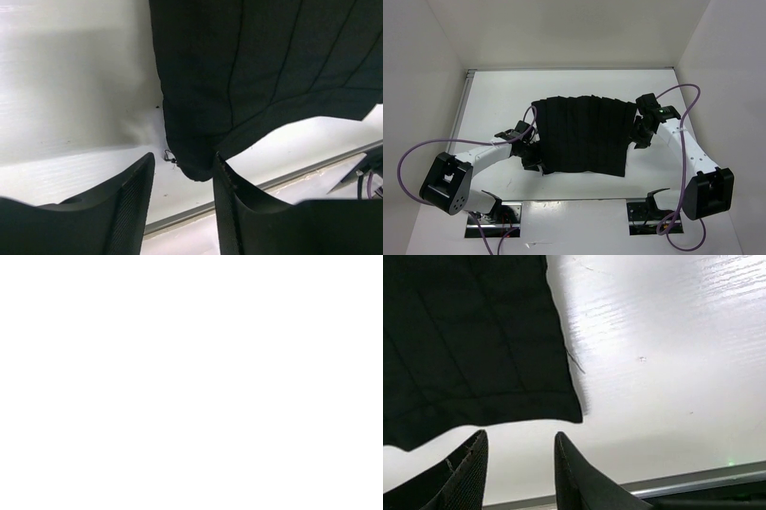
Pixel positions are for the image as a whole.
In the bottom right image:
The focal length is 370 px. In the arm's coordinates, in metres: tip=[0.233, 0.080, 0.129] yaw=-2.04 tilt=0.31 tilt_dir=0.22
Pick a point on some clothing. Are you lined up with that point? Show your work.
Clothing: at (394, 309)
Going straight down, the gripper lands at: (563, 316)
Gap right in the picture ≈ -0.115 m
Gap up in the picture ≈ -0.001 m
Picture right, in the arm's axes = (cos(yaw), sin(yaw)) = (cos(-2.04), sin(-2.04)) = (-0.452, -0.892)
Picture up, in the arm's axes = (-sin(yaw), cos(yaw)) = (0.892, -0.452)
Move = gap right × picture right + gap up × picture up = -0.115 × (-0.452, -0.892) + (-0.001) × (0.892, -0.452) = (0.051, 0.103) m
New position = tip + move = (0.233, 0.080) + (0.051, 0.103) = (0.284, 0.183) m
Length of the move = √(0.051² + 0.103²) = 0.115 m
Lined up (within 0.02 m)? 0.115 ≥ 0.02, so no
